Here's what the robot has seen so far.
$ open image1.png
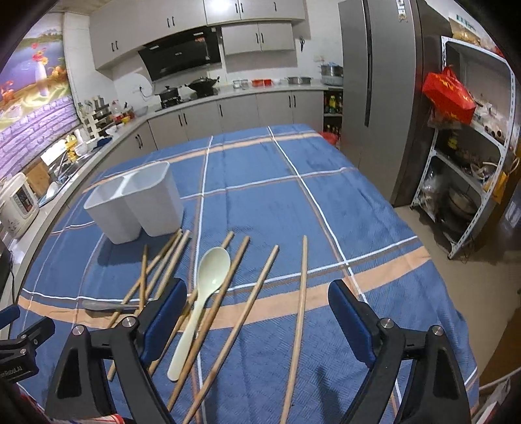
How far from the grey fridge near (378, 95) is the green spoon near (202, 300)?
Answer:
164.4 centimetres
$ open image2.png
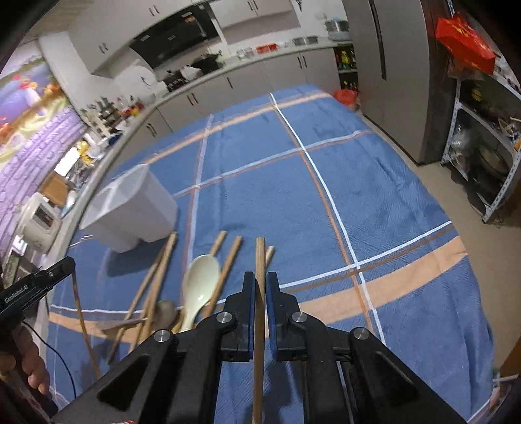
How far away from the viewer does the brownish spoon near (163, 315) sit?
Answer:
19.7 centimetres
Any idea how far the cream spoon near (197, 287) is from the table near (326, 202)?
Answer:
17.3 centimetres
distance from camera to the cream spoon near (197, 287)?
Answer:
20.3 centimetres
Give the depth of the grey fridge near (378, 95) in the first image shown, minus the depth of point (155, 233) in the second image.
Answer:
77.3 centimetres
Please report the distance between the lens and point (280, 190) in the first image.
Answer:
33.9 centimetres
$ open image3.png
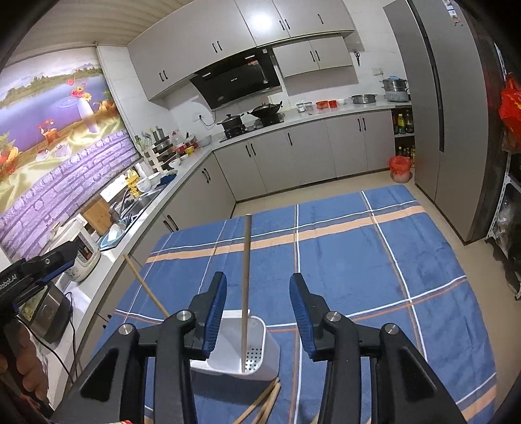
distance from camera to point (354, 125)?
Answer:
162.9 centimetres
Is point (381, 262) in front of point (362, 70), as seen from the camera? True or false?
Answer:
true
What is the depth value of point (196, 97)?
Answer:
207.7 centimetres
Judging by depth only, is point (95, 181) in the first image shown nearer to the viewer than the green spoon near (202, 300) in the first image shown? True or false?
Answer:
false
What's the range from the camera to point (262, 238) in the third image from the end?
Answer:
26.9 centimetres
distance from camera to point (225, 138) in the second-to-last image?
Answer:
39.6 centimetres
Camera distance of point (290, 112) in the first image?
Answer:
193.2 centimetres
